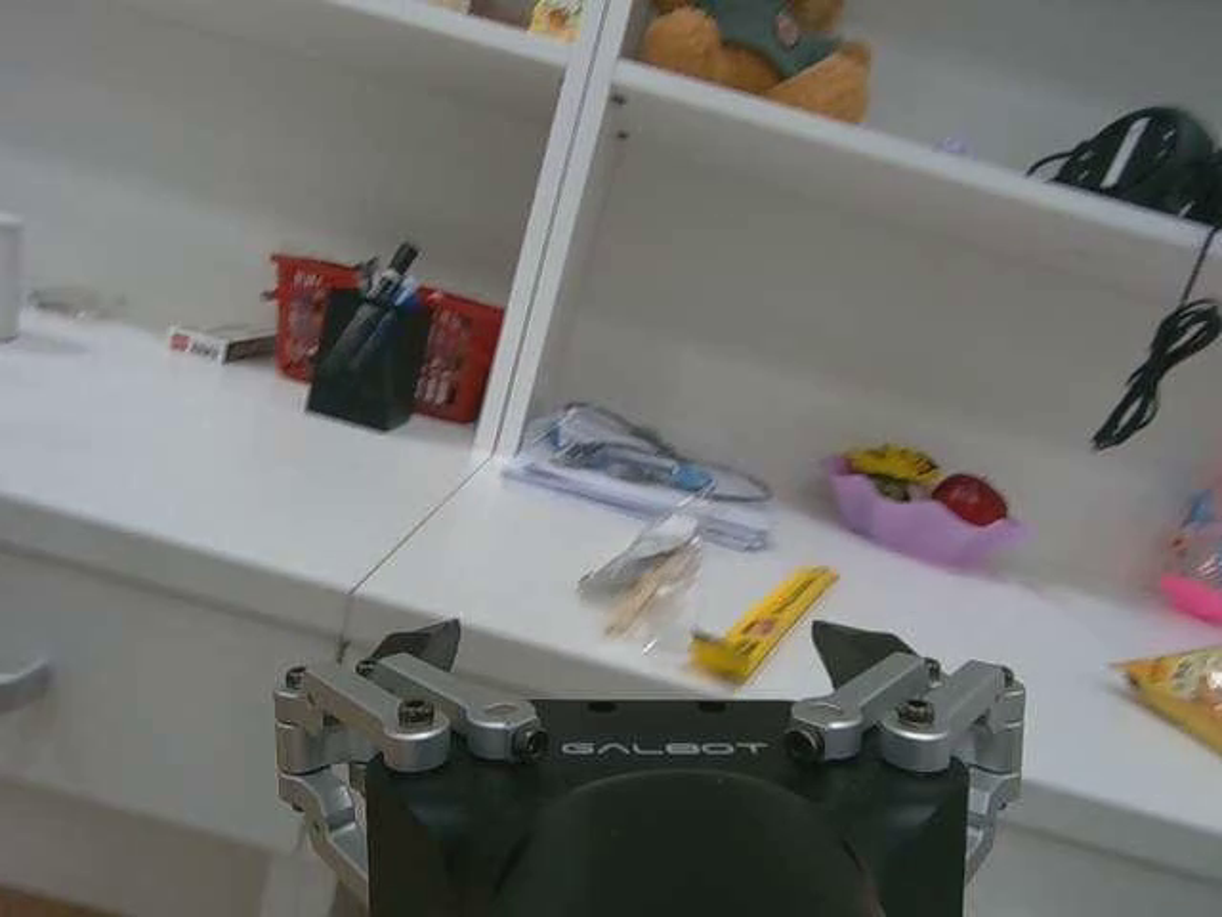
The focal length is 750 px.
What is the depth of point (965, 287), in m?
0.825
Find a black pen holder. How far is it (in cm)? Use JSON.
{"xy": [371, 348], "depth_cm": 62.3}
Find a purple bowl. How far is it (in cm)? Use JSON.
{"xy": [923, 530], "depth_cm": 67.8}
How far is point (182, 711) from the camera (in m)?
0.350
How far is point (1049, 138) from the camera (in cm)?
80.5
